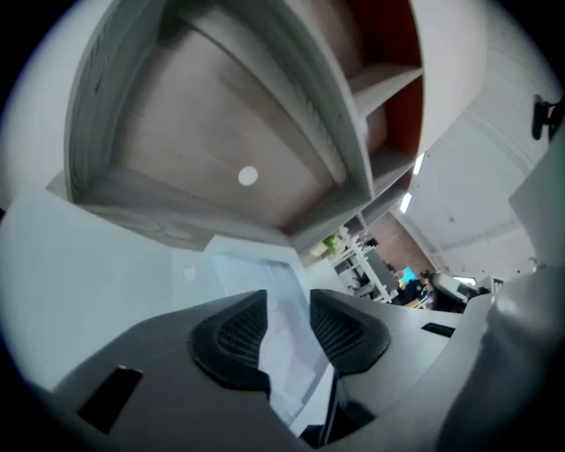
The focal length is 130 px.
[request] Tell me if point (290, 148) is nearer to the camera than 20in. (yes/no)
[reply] yes
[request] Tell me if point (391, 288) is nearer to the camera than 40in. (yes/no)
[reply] no
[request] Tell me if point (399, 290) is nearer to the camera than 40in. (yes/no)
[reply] no
